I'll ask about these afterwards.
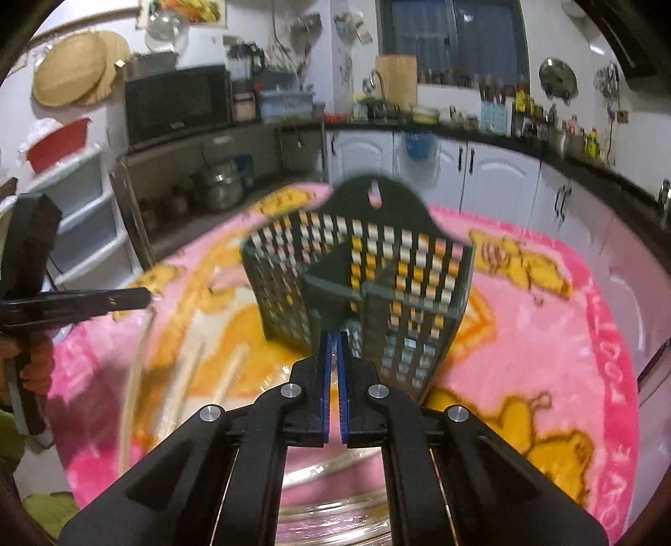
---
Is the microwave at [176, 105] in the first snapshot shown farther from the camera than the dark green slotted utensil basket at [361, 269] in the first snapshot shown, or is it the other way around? microwave
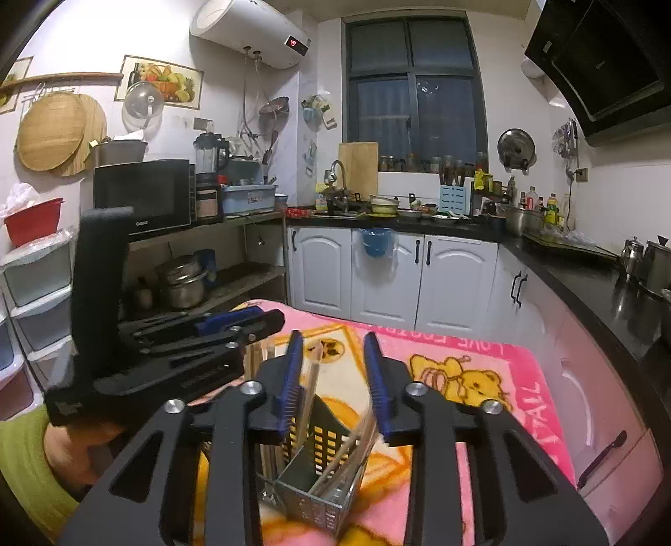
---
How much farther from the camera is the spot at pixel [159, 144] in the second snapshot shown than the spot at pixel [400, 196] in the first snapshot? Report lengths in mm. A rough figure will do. 820
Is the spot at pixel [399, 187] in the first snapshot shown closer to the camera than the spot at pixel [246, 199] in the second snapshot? yes
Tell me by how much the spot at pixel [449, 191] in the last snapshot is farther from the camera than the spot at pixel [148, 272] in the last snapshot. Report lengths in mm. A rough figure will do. 519
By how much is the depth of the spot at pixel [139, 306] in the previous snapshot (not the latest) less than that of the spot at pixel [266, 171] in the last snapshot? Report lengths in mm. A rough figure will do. 1608
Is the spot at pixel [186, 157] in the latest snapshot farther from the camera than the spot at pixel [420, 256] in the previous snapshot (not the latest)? yes
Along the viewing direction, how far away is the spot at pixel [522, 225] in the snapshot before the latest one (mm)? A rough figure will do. 1096
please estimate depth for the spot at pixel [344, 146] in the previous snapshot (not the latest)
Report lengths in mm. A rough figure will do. 1408
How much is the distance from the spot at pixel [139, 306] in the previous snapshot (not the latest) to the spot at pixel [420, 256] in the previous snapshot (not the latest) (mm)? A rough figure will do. 249
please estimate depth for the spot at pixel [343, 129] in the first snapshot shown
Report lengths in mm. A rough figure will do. 1353
